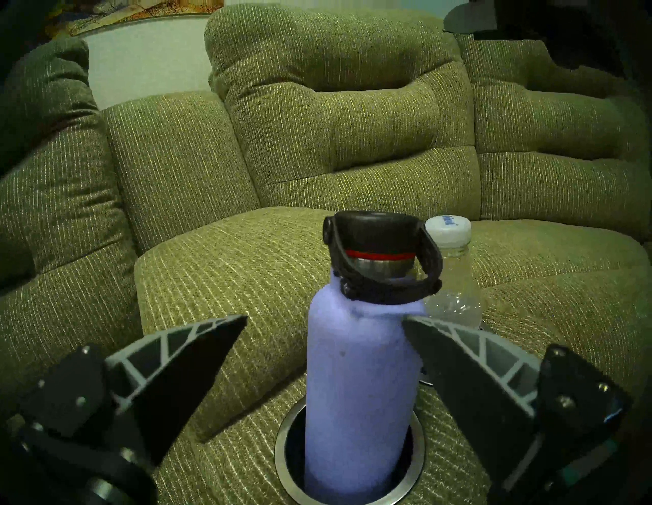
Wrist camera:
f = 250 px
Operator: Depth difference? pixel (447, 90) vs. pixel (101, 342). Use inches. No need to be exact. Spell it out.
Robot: Eleven inches.
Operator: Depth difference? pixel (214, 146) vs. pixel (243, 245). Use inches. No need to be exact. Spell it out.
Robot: Ten inches.
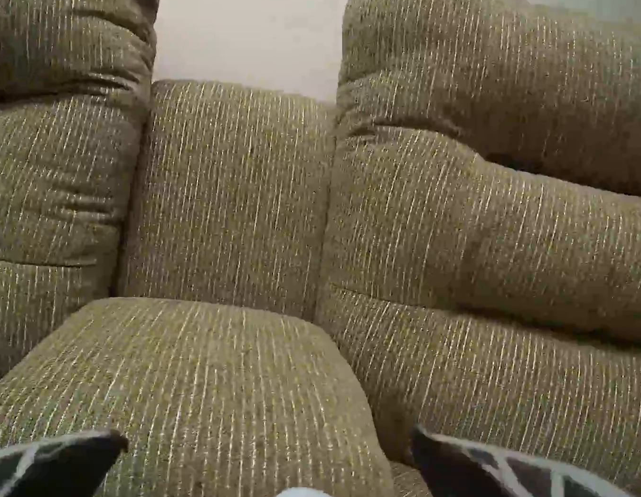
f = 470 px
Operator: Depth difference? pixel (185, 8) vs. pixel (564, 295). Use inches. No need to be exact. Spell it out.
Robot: Fourteen inches.
